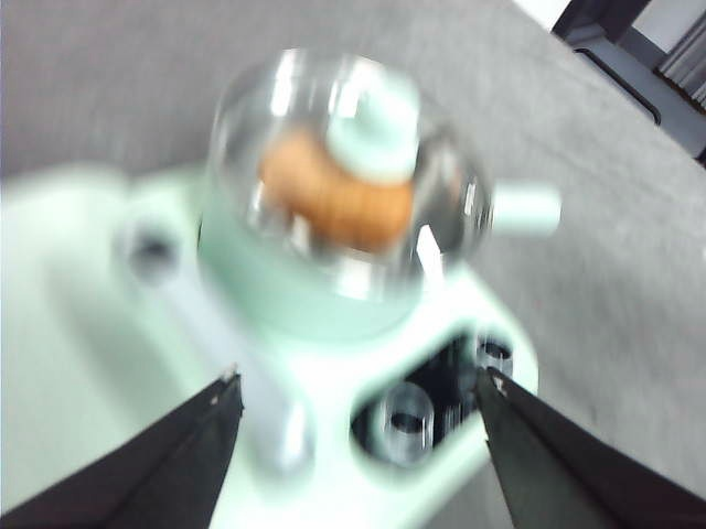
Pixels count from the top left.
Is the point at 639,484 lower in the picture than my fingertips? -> yes
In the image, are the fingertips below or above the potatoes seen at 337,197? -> below
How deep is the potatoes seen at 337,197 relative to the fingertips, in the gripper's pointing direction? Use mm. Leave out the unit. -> 155
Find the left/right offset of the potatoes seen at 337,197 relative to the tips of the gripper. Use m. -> 0.014 to the left
